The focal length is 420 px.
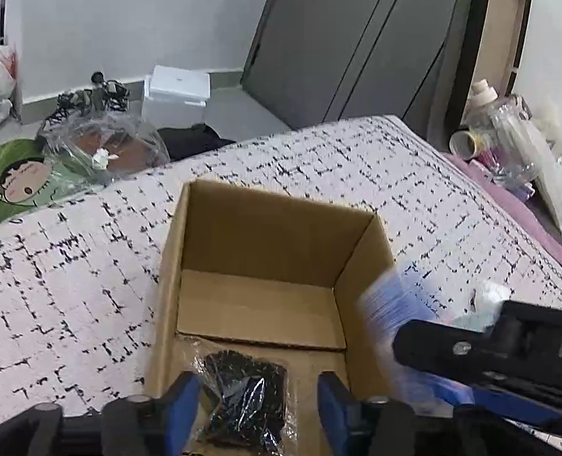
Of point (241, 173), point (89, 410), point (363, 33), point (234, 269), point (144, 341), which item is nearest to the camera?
point (89, 410)

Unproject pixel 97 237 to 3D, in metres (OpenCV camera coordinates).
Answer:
(-0.157, 0.005, 0.337)

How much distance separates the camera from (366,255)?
0.33 meters

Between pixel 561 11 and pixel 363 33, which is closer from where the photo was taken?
pixel 561 11

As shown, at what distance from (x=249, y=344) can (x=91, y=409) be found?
129 mm

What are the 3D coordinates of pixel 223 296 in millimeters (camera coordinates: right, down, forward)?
(-47, 56, 339)

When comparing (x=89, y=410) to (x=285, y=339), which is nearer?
(x=89, y=410)

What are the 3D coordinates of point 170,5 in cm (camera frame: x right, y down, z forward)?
(-35.1, -75.2, 122.3)

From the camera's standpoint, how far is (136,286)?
325 millimetres

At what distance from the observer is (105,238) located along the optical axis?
34.0cm

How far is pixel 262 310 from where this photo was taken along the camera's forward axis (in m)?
0.34

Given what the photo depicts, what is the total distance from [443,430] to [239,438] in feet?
0.60

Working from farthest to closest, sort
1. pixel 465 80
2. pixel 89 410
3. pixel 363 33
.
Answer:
pixel 363 33, pixel 465 80, pixel 89 410

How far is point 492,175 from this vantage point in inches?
30.89

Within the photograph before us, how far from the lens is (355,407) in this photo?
98 millimetres

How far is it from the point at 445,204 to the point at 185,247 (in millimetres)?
385

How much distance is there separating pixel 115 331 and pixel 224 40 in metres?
1.43

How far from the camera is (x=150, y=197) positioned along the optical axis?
388 millimetres

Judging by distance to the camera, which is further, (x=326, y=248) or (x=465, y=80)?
(x=465, y=80)

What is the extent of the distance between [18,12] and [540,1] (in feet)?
4.66

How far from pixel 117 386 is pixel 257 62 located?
1549 millimetres

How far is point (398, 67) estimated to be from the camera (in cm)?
120.3

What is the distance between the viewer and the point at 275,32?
4.896 feet
